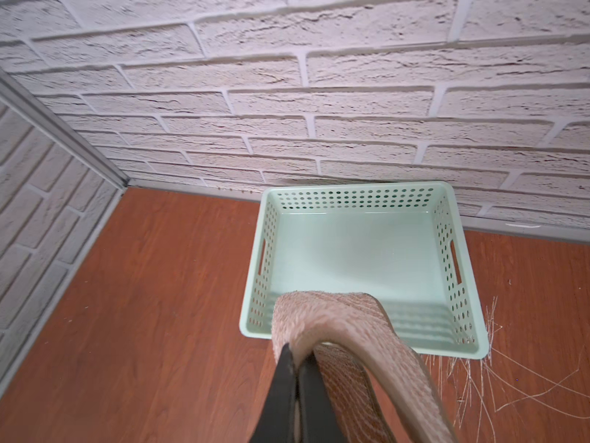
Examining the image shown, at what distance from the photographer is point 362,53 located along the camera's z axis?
0.286m

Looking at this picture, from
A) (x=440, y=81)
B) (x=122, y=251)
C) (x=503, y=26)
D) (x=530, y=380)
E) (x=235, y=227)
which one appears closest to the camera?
(x=503, y=26)

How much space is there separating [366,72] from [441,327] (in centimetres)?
37.5

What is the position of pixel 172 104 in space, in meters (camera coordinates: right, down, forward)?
(-0.212, -0.189, 0.434)

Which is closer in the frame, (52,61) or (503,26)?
(503,26)

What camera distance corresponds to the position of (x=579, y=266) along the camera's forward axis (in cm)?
39.4

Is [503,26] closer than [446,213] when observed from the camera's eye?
Yes

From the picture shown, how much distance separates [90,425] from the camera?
46.2cm

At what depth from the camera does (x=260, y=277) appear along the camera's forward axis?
1.478 ft

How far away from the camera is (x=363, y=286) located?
456 mm

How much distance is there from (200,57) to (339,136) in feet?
0.743

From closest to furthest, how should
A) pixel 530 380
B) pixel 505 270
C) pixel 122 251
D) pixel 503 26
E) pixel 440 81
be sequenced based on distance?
pixel 503 26, pixel 440 81, pixel 530 380, pixel 505 270, pixel 122 251

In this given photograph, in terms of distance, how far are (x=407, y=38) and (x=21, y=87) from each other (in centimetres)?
71.9

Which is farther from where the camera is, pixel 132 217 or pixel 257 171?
pixel 132 217

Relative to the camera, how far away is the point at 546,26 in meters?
0.222

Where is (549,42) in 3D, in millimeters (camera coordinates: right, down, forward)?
(246, -161, 231)

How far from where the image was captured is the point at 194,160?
564 millimetres

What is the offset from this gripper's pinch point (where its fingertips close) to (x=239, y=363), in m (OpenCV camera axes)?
(-0.103, 0.187, 0.356)

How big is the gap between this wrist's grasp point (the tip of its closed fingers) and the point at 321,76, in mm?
323

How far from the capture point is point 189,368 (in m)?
0.467

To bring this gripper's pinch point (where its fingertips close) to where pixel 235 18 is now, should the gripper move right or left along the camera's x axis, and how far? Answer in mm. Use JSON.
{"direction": "left", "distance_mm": 74}

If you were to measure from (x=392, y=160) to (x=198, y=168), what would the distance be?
1.413ft

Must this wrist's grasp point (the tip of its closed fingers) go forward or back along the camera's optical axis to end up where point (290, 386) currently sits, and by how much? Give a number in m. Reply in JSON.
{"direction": "back", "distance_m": 0.024}

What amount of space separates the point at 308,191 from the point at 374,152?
138 millimetres

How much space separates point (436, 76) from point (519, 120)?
0.405ft

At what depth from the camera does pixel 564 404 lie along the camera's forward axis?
33.0 centimetres

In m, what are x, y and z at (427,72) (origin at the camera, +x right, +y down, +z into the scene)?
(0.156, -0.162, 0.284)
